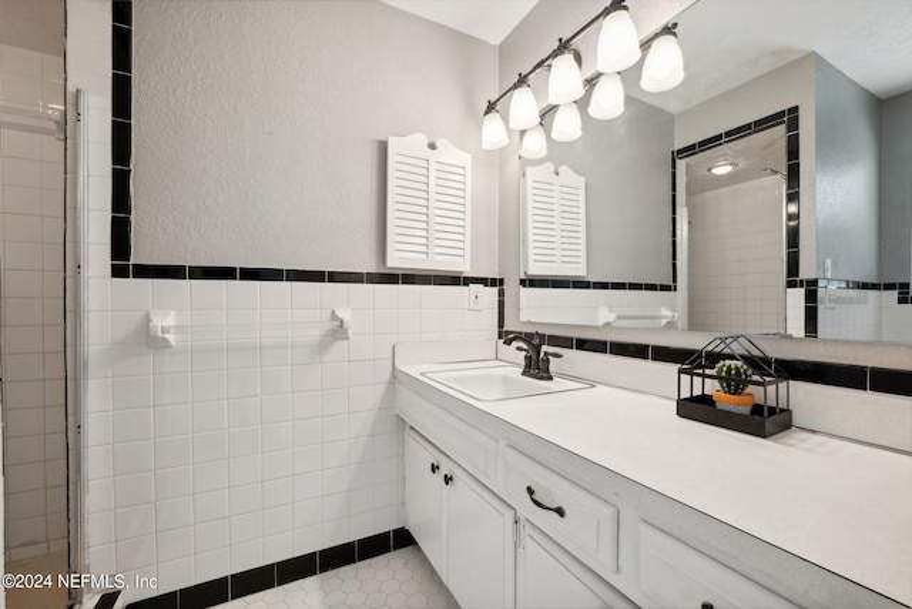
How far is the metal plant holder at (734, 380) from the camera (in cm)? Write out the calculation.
Edge pixels: (676, 385), (790, 385)
Physical span ≈ 29.2 cm
Span in the image = 790 - 676 = 114 px
Focal length ≈ 400 px
Distance from the camera = focal length * physical span / span in the image = 400 * 29.2 / 114 = 102.5 cm
